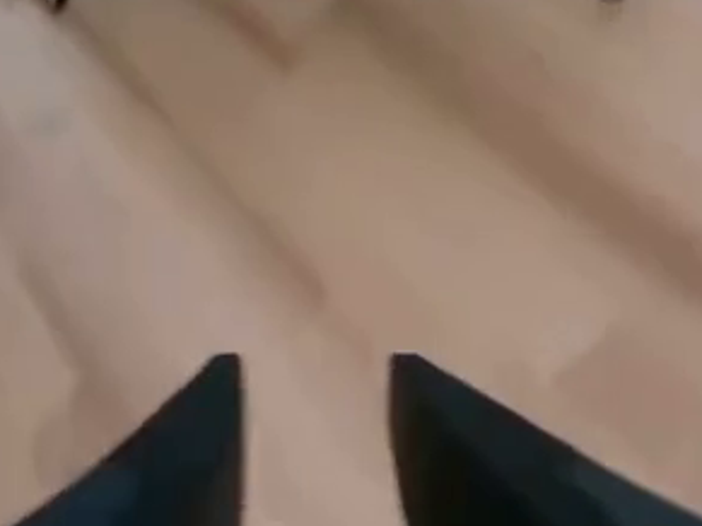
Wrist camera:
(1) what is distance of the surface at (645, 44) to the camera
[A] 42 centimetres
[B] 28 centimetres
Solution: [A]
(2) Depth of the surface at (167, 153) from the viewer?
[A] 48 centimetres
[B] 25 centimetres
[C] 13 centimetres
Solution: [A]
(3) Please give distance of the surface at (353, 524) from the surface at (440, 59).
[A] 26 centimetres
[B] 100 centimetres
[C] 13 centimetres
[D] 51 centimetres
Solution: [A]
